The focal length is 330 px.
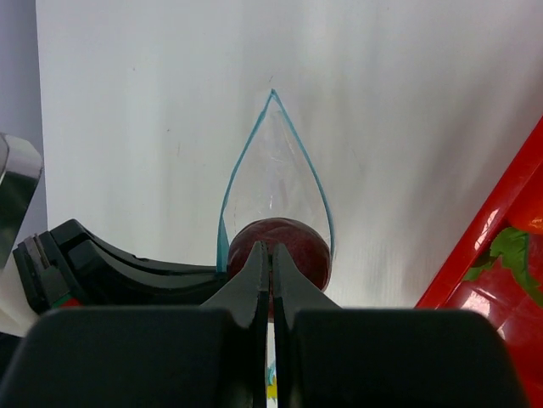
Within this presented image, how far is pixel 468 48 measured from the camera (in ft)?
0.862

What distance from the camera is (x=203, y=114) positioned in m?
0.399

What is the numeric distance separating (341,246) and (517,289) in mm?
147

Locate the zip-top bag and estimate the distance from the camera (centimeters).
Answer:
(273, 170), 36.0 centimeters

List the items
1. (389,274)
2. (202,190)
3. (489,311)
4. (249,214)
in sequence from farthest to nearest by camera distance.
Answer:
(202,190) > (249,214) > (389,274) > (489,311)

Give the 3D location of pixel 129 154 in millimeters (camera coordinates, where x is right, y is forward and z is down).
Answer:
(-207, 471, -76)

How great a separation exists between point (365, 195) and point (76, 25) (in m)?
0.511

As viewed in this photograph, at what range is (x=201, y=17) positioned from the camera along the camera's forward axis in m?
0.386

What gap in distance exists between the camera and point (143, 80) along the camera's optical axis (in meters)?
0.443

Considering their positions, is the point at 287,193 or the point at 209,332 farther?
the point at 287,193

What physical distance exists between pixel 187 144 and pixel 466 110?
0.993ft

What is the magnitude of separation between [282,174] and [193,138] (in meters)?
0.131

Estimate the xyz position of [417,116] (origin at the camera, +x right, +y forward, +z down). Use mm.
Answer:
(124, 286, -78)

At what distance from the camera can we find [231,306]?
0.263 ft

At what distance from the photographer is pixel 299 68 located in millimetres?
334

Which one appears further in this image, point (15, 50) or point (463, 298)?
point (15, 50)

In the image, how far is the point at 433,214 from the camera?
0.288 meters

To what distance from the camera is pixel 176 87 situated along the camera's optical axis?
0.415m
